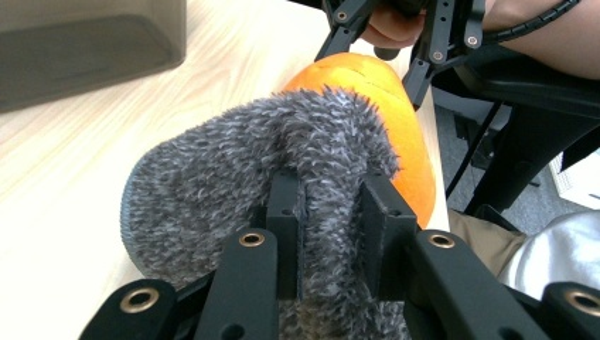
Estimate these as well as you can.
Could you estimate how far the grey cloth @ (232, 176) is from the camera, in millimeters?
Maybe 111 mm.
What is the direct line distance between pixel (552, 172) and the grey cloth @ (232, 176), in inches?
About 64.3 in apart.
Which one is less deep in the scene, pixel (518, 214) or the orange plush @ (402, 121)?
That's the orange plush @ (402, 121).
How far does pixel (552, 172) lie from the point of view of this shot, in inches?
It's 51.5 in away.
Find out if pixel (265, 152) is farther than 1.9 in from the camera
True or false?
true
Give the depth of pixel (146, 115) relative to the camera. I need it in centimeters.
About 27.1 cm from the camera.
